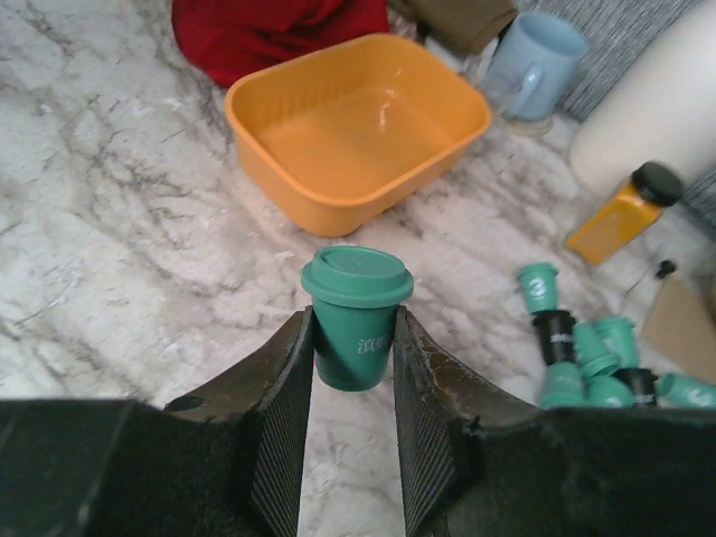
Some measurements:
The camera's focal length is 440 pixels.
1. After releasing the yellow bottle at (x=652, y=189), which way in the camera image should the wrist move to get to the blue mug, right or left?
Left
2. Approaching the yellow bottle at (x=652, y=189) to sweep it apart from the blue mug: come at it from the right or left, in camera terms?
Left
